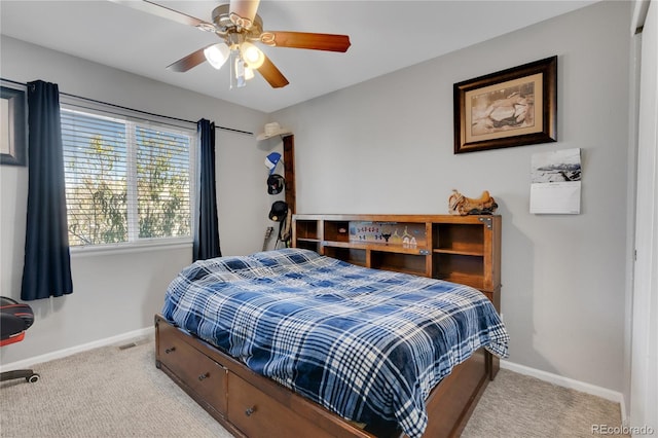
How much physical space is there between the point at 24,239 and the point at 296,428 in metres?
2.63

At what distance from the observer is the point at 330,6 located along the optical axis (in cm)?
206

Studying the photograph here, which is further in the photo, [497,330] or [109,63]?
[109,63]

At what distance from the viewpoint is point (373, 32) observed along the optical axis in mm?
2385

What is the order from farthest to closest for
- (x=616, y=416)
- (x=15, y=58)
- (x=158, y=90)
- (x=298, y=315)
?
(x=158, y=90)
(x=15, y=58)
(x=616, y=416)
(x=298, y=315)

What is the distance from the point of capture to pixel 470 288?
6.85 ft

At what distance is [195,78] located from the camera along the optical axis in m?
3.14

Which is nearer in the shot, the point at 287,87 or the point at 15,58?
the point at 15,58

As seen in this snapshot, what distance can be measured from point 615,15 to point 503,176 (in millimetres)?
1175

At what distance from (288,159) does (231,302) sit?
260cm

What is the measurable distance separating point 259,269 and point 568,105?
8.54 ft

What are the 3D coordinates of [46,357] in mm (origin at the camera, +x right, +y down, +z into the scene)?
(-2317, 1135, 2547)

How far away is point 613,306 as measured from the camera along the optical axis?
80.4 inches

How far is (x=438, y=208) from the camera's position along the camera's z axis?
2801 mm

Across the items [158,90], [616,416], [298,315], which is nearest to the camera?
[298,315]

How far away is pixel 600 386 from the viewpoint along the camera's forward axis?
2.08 metres

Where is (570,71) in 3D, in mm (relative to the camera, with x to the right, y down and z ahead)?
(1688, -1033, 2172)

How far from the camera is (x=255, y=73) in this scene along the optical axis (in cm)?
304

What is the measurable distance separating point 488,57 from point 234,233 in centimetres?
319

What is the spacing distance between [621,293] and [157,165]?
13.2ft

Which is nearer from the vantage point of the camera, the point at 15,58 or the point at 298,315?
the point at 298,315

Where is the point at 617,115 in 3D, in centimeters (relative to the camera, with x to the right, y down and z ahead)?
(187, -67, 202)

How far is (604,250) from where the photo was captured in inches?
81.4
